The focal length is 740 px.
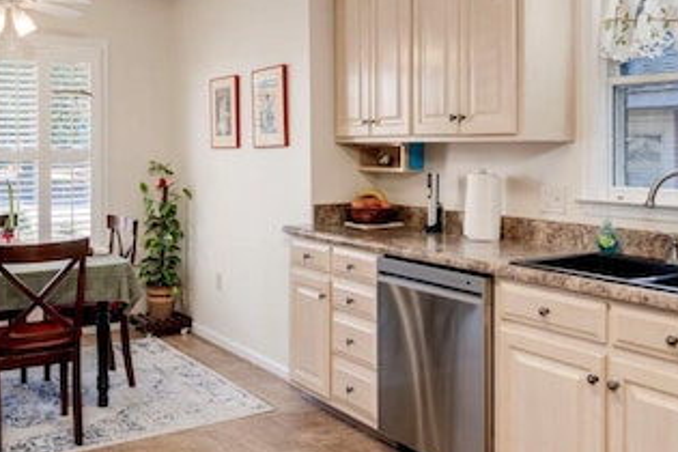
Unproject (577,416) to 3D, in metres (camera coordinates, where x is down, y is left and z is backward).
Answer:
(0.63, -0.79, -2.72)

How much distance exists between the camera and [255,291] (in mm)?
4831

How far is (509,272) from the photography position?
114 inches

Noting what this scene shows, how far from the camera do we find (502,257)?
122 inches

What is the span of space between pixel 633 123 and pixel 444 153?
1.00 metres

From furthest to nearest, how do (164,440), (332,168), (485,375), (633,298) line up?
(332,168), (164,440), (485,375), (633,298)

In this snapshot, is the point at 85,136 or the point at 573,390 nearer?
the point at 573,390

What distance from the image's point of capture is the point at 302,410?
407 cm

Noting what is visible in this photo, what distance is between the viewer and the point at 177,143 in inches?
227

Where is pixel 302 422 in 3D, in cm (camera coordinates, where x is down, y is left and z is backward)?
(99, 20, -389)

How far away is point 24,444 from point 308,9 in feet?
8.86

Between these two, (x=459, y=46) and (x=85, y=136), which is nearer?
(x=459, y=46)

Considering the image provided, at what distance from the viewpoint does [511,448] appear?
9.78 ft

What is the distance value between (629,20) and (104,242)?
12.9 feet

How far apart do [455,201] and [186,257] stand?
8.24 ft

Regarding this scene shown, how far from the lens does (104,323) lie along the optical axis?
155 inches

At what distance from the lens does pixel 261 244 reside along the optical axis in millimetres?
4743

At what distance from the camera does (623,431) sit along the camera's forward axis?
2583mm

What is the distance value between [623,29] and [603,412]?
1542mm

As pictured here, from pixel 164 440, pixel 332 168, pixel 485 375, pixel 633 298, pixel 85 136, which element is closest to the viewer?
pixel 633 298

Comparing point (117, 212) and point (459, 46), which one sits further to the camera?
point (117, 212)

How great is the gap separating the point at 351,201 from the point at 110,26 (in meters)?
2.51

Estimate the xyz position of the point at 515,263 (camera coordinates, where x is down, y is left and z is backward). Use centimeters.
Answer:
(13, -65, -293)
